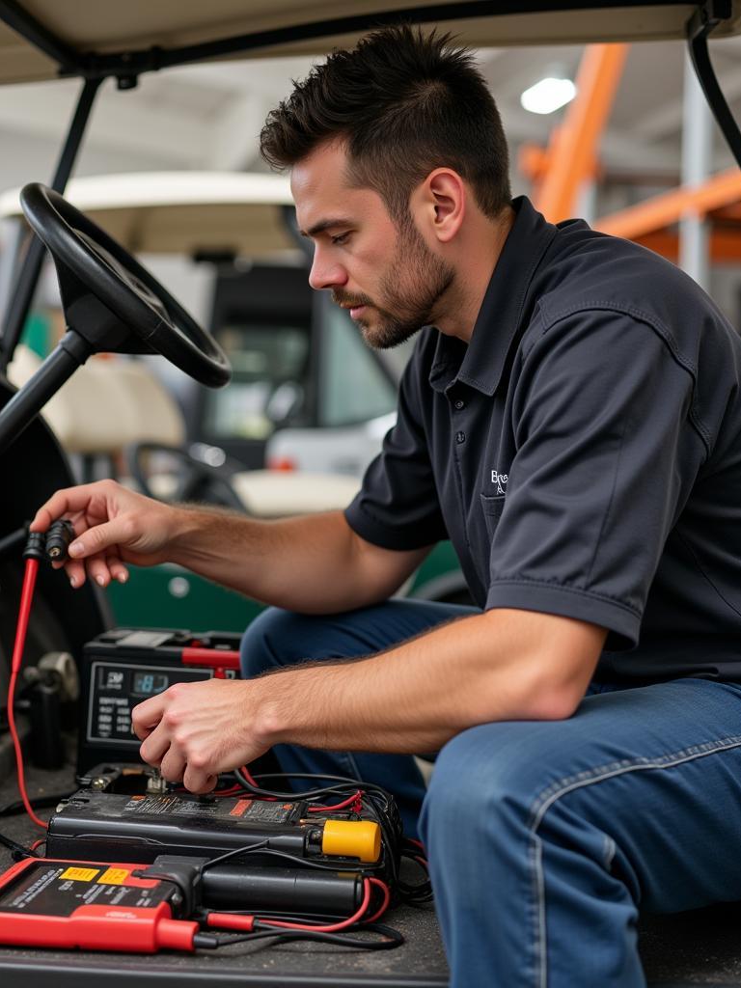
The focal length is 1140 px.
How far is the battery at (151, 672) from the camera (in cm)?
182.7
